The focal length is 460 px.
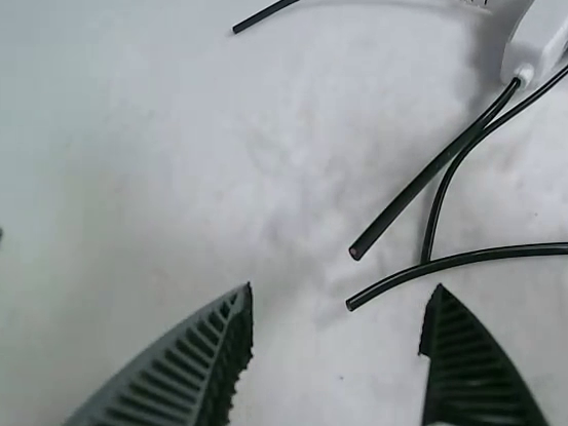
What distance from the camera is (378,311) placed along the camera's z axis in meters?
0.191

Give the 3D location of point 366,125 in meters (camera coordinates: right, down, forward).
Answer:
(0.040, -0.042, 0.224)

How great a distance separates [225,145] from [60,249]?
0.092 metres

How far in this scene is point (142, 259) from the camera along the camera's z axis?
21.2 centimetres

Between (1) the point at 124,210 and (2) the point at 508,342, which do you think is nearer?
(2) the point at 508,342

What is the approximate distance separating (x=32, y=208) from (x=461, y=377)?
21.0 centimetres

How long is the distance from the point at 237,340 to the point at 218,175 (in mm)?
125

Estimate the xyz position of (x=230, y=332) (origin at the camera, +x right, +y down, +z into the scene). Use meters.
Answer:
(-0.012, 0.027, 0.106)

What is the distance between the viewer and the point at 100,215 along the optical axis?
0.728 feet

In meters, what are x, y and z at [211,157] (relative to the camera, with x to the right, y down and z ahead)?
(-0.036, -0.027, 0.227)

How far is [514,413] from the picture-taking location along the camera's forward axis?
0.087m

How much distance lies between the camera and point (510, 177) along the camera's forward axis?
206mm

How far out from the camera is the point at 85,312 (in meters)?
0.205

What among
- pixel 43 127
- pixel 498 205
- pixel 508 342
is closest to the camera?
pixel 508 342

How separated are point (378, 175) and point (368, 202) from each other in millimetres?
15

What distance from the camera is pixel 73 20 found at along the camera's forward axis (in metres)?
0.272

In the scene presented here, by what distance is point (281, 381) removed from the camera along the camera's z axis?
0.185 m

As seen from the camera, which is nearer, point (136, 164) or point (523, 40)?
point (523, 40)

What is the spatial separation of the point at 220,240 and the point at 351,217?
6.0cm

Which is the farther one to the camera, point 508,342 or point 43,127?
point 43,127

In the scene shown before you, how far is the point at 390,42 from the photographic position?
0.240 metres

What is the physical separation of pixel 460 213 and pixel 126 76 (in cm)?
18.5

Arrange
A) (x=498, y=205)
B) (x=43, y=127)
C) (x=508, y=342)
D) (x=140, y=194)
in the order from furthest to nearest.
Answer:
(x=43, y=127) > (x=140, y=194) > (x=498, y=205) > (x=508, y=342)
